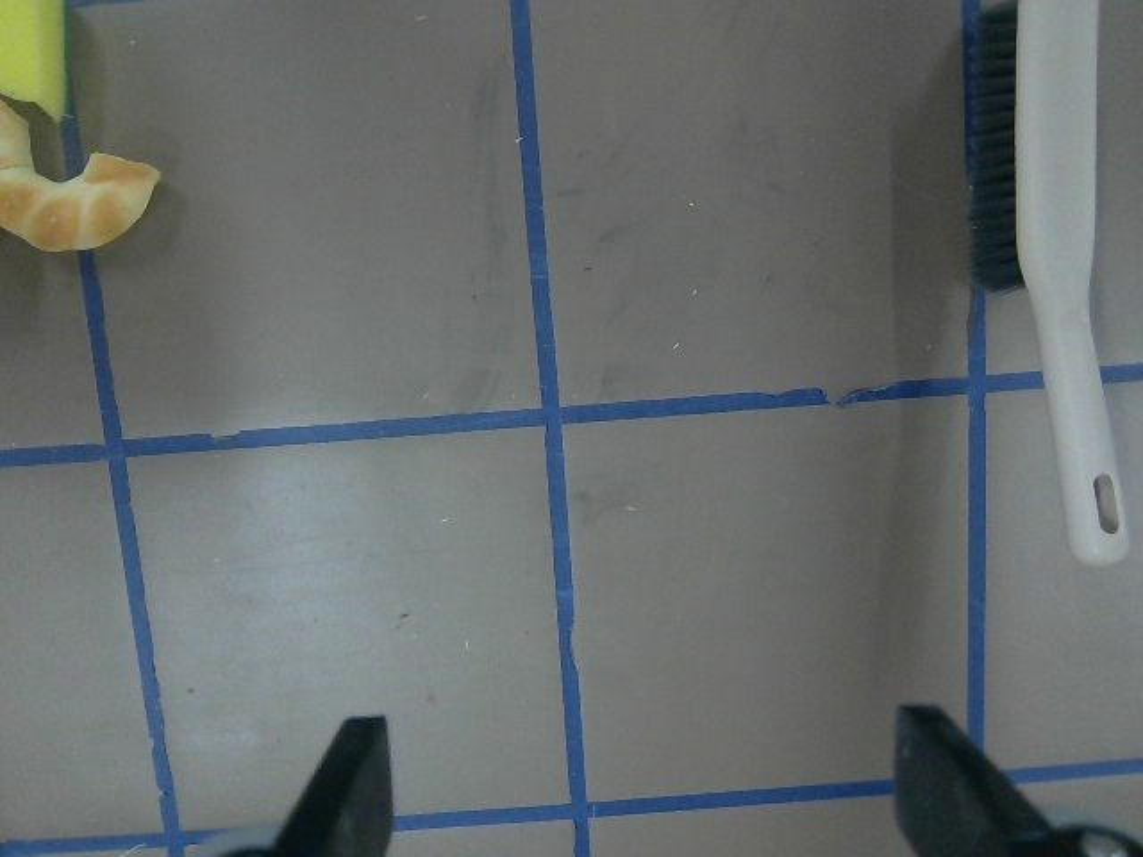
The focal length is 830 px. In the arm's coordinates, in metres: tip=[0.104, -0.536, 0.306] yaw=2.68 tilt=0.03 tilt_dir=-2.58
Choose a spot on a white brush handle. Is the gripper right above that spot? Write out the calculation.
White brush handle: pixel (1058, 31)
Where the gripper would land: (592, 491)
Offset right in the image ≈ 0.225 m
Offset up in the image ≈ 0.225 m
Image right, in the arm's axes = (cos(yaw), sin(yaw)) = (cos(2.68), sin(2.68)) = (-0.895, 0.445)
Image up, in the arm's axes = (-sin(yaw), cos(yaw)) = (-0.445, -0.895)
Move = offset right × image right + offset up × image up = 0.225 × (-0.895, 0.445) + 0.225 × (-0.445, -0.895) = (-0.301, -0.101) m
Goal = tip + move = (0.104, -0.536) + (-0.301, -0.101) = (-0.197, -0.637) m
Length of the move = √((-0.301)² + (-0.101)²) = 0.317 m
Lined up (within 0.02 m)? 0.317 ≥ 0.02, so no
